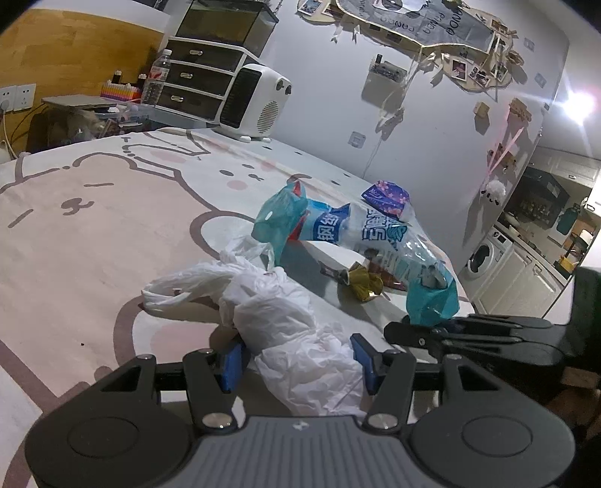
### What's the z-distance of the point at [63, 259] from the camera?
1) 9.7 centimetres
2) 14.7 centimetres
2

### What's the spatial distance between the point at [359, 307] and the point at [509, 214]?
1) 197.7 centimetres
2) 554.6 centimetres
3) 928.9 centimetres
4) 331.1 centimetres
4

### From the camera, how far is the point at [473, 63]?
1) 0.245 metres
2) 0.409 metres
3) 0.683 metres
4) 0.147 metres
3

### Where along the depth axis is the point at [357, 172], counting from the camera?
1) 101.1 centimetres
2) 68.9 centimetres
1

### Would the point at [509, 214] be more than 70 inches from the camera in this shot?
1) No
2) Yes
2

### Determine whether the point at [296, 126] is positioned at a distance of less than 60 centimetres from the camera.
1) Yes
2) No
2

